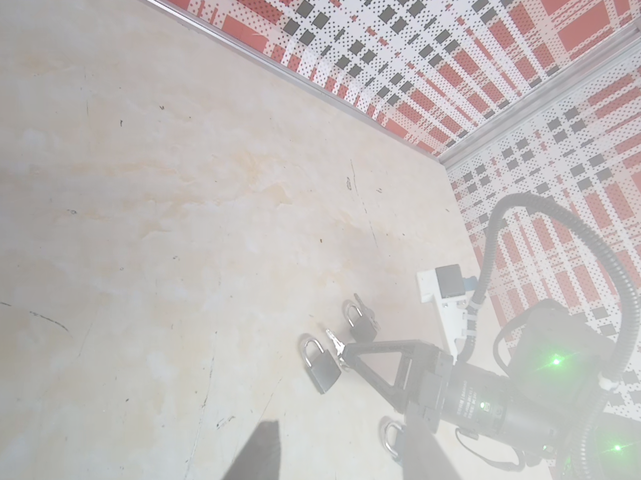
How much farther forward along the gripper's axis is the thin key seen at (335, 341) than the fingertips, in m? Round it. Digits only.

0.23

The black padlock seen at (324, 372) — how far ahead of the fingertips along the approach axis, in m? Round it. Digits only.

0.19

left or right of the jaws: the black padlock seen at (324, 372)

left

